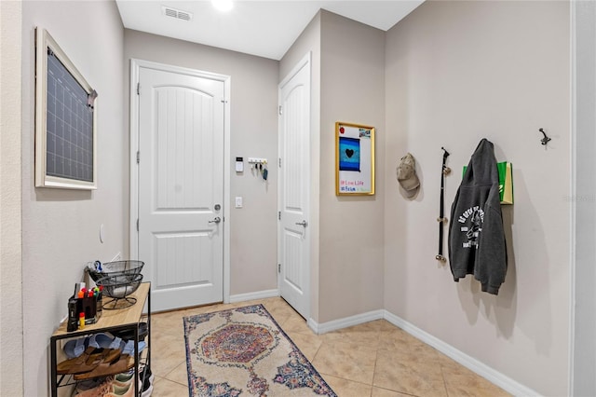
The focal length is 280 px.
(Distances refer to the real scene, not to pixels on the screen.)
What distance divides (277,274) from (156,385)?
1703 millimetres

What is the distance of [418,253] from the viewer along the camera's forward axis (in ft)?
7.70

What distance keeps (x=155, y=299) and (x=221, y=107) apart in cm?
209

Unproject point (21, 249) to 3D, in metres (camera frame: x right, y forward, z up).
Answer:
(-0.92, 0.93, -0.17)

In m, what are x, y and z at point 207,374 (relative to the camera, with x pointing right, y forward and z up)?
(-0.60, 1.86, -1.16)

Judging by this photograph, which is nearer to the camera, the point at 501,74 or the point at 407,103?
the point at 501,74

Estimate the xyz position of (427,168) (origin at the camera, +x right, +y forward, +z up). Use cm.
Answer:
(105, 227, 25)

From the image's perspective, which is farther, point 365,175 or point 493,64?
point 365,175

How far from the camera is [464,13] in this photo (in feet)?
6.50

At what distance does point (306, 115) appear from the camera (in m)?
2.62

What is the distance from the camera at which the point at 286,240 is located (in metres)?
3.11

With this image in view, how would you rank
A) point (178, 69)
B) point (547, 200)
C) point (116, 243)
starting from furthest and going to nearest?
point (178, 69)
point (116, 243)
point (547, 200)

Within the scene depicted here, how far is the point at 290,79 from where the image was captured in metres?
3.00

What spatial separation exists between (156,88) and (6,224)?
2305 millimetres

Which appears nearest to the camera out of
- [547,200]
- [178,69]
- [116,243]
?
[547,200]

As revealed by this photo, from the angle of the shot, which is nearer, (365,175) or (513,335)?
(513,335)

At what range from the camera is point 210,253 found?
3.02 metres

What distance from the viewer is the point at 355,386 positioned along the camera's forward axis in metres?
1.74

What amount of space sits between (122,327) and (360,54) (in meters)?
2.69

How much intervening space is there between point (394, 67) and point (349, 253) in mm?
1766

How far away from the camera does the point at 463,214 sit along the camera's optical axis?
186 centimetres

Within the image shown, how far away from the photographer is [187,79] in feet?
9.61

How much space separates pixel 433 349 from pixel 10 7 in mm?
2925
